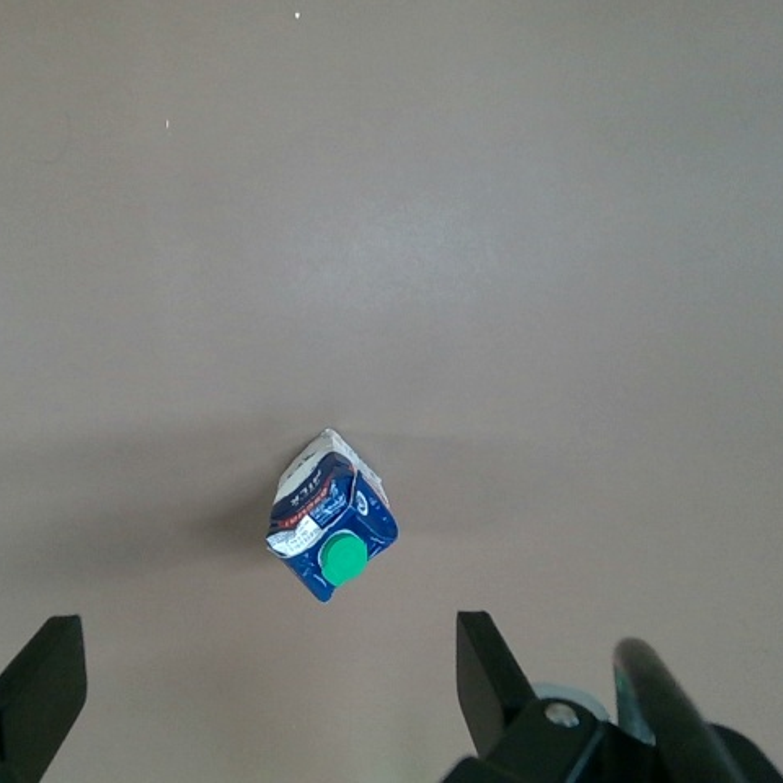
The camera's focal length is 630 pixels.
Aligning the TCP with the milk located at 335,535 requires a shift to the right.
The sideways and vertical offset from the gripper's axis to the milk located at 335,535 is 3 centimeters to the right and 7 centimeters down.
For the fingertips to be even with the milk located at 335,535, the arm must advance 26 centimeters.
